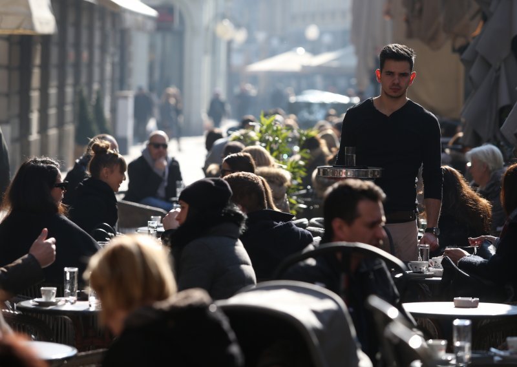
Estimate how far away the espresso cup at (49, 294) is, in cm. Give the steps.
Edges: (40, 289), (57, 289)
True size ≈ 8.7 cm
Size in the image = 57 − 40 = 17 px
Focal length ≈ 2340 px
Depth = focal length × true size ÷ size in the image = 2340 × 8.7 ÷ 17 = 1197.5 cm
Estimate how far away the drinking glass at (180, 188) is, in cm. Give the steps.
Edges: (178, 181), (178, 197)
True size ≈ 17.3 cm
Size in the image = 197 − 181 = 16 px
Depth = focal length × true size ÷ size in the image = 2340 × 17.3 ÷ 16 = 2530.1 cm
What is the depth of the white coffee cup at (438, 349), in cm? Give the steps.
Edges: (427, 343), (447, 343)
True size ≈ 7.7 cm
Size in the image = 447 − 427 = 20 px
Depth = focal length × true size ÷ size in the image = 2340 × 7.7 ÷ 20 = 900.9 cm
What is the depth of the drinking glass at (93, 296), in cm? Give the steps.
Edges: (89, 285), (92, 309)
True size ≈ 12.5 cm
Size in the image = √((92 − 89)² + (309 − 285)²) = 24 px
Depth = focal length × true size ÷ size in the image = 2340 × 12.5 ÷ 24 = 1218.8 cm
